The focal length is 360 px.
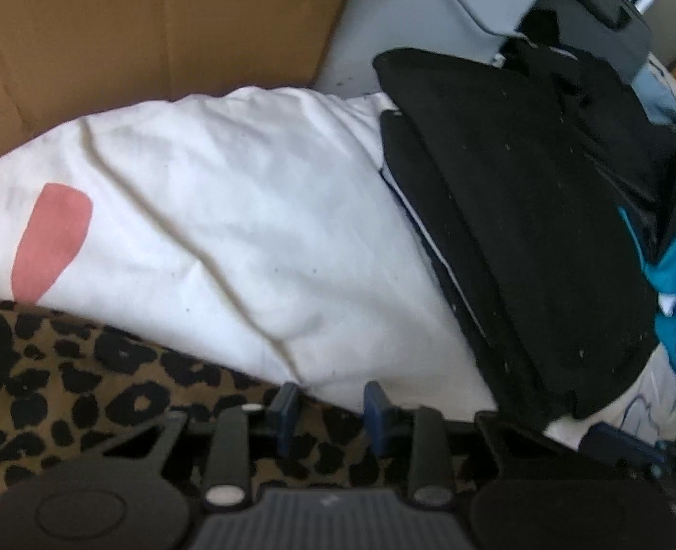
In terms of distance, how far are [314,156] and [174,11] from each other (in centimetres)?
12.9

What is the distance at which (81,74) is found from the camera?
156 millimetres

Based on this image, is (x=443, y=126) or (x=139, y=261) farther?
(x=443, y=126)

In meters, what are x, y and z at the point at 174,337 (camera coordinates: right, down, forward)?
(-0.068, 0.026, 0.137)

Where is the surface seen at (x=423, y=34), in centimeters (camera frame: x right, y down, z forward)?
(7.2, -20.4, 24.7)

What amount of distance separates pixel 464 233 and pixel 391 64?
15.4cm

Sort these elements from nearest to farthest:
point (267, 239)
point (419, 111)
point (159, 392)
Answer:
point (159, 392)
point (267, 239)
point (419, 111)

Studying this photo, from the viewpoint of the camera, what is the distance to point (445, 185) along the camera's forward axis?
0.21 m

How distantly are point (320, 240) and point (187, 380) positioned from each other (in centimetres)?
8.9

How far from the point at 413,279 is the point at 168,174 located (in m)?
0.14

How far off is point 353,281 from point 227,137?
0.11 metres

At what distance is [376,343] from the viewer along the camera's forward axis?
15.7cm

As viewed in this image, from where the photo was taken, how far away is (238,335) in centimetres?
14.2

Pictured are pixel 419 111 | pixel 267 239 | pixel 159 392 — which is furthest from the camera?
pixel 419 111

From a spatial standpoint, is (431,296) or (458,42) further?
(458,42)

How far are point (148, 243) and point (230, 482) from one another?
0.13m

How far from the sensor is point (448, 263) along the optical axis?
0.610 feet

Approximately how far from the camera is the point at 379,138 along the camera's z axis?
224 millimetres

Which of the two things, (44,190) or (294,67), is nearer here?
(44,190)

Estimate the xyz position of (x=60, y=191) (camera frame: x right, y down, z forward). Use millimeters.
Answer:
(-156, -51, 154)

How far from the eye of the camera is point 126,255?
0.15m

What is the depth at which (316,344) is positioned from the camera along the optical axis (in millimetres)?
150

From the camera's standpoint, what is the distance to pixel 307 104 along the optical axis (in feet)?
0.70
